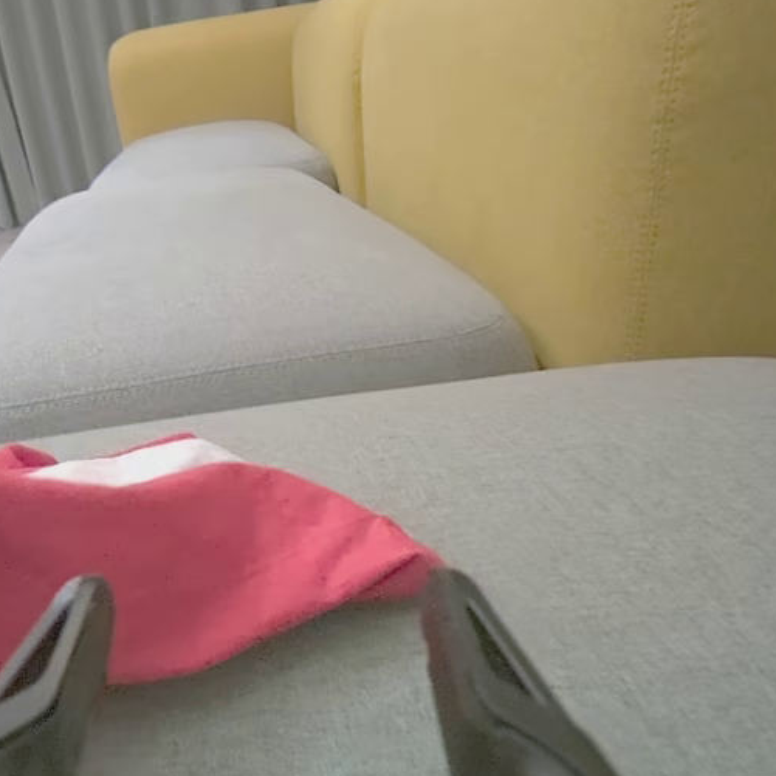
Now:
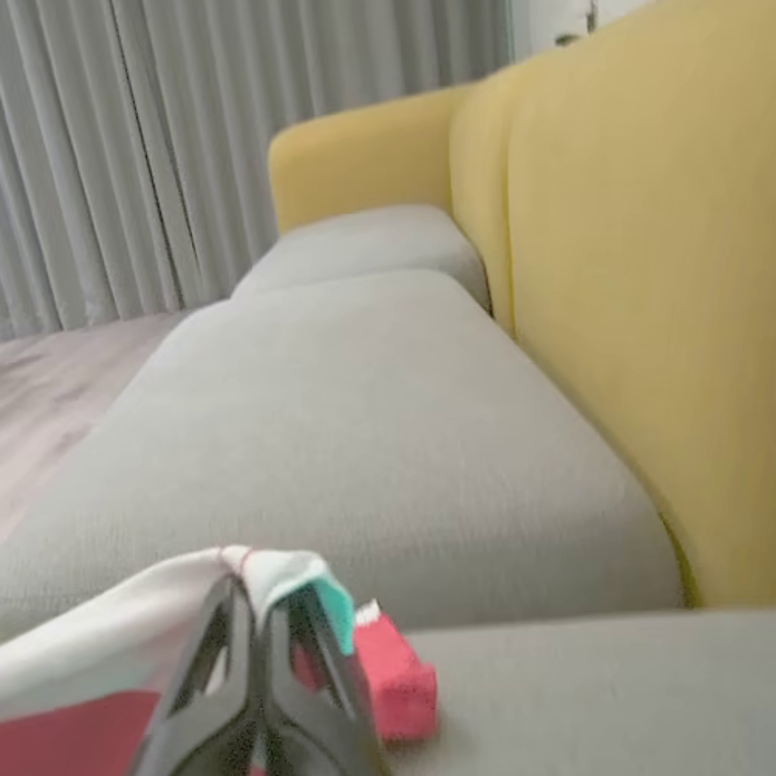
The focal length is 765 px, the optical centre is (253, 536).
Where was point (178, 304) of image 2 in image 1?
[12, 220]
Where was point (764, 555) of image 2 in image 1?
[615, 344]
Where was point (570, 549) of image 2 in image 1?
[460, 353]
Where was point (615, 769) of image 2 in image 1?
[546, 427]
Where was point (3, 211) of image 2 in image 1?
out of view
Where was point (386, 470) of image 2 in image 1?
[295, 295]
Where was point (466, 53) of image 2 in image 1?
out of view
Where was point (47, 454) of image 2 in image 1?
out of view
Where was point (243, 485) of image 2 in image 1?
[162, 310]
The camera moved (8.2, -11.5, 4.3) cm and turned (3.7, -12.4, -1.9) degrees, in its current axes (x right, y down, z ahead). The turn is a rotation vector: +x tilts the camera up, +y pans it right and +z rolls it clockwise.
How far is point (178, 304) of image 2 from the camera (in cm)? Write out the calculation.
In image 1: (12, 220)
Lens distortion: small
With the camera's turn undone = (12, 220) rotated by (-3.7, 12.4, 1.9) degrees = (197, 283)
Parallax in y = 283 - 304 = -21 px
Pixels from centre = 283 - 536 = -253 px
Depth = (focal length * move down - pixels from centre * move ahead) / parallax = (765 * (-11.5) - (-253) * 4.3) / (-21) = (-8797.5 - (-1087.9)) / (-21) = -7709.6 / (-21) = 367.1 cm
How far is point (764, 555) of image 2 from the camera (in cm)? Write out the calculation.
In image 1: (615, 344)
Lens distortion: small
With the camera's turn undone = (615, 344) rotated by (-3.7, 12.4, 1.9) degrees = (844, 389)
Parallax in y = 389 - 555 = -166 px
Pixels from centre = 389 - 536 = -147 px
Depth = (focal length * move down - pixels from centre * move ahead) / parallax = (765 * (-11.5) - (-147) * 4.3) / (-166) = (-8797.5 - (-632.1)) / (-166) = -8165.4 / (-166) = 49.2 cm
